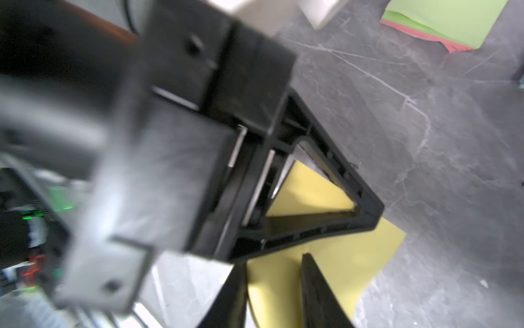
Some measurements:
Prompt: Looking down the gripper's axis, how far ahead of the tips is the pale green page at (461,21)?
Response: 0.112 meters.

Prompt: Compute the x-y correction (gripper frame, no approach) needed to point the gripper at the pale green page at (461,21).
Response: Right by 0.148 meters, up by 0.115 meters.

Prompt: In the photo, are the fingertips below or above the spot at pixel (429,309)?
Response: Above.

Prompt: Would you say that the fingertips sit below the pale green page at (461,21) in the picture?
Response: Yes.

